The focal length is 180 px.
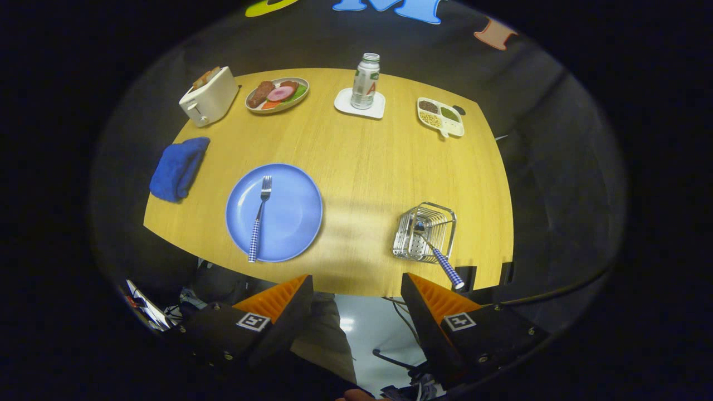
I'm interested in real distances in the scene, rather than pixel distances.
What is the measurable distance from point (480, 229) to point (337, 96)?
0.264m

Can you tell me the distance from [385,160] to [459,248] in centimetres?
13.3

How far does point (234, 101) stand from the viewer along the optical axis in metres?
0.183

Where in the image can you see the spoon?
(440,259)

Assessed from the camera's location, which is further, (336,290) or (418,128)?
(418,128)

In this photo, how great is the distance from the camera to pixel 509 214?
19.2 centimetres

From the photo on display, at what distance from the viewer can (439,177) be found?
0.188 metres

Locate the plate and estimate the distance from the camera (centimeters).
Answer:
[289, 223], 15.0 centimeters

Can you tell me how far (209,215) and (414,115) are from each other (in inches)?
11.26

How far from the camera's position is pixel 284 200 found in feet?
0.502

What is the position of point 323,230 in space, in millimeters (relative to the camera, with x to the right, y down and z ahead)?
(-33, 23, 156)

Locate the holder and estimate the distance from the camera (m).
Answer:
(426,231), 0.160 m

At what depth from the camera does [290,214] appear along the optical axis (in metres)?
0.151

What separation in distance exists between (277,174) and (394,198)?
4.51 inches

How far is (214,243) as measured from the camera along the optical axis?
136 millimetres

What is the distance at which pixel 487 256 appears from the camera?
0.564 feet

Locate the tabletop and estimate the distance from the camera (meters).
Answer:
[362,167], 0.178 meters

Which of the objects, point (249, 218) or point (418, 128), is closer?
point (249, 218)

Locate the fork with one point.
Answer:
[257,224]

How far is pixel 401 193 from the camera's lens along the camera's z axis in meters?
0.176

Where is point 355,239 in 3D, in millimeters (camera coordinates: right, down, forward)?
(-5, 32, 158)
